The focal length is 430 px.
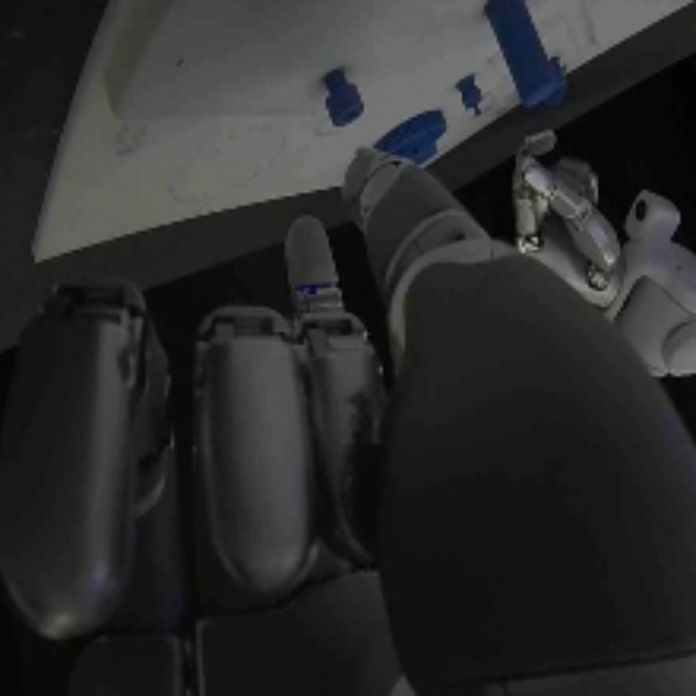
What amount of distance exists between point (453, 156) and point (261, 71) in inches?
15.94

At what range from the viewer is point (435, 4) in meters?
0.13

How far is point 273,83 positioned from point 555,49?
21.4 cm

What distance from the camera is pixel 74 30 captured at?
9.2 cm

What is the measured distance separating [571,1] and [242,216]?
251 millimetres

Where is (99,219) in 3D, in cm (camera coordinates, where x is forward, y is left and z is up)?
(18.4, 12.1, 4.7)

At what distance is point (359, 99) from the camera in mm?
145

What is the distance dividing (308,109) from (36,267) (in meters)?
0.16

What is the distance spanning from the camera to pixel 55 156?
0.433 feet

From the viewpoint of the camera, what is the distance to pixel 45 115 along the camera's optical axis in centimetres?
11.3

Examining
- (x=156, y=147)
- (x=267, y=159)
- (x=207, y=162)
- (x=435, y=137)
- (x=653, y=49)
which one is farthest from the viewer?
(x=653, y=49)

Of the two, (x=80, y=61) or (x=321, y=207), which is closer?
(x=80, y=61)

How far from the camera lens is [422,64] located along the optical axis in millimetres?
169

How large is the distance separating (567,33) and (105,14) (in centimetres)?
26.4

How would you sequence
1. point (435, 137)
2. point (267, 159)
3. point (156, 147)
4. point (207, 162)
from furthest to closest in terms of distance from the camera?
1. point (435, 137)
2. point (267, 159)
3. point (207, 162)
4. point (156, 147)

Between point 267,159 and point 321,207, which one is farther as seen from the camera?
point 321,207

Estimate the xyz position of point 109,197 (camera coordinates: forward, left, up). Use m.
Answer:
(0.172, 0.109, 0.052)

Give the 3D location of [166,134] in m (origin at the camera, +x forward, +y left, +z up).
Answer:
(0.154, 0.074, 0.066)

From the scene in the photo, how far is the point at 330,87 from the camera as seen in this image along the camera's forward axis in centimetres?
14.4

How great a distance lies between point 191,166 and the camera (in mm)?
190

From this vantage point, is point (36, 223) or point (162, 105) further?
point (36, 223)

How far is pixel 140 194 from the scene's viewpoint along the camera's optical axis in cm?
18.6

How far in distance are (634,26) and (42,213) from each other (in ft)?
1.35
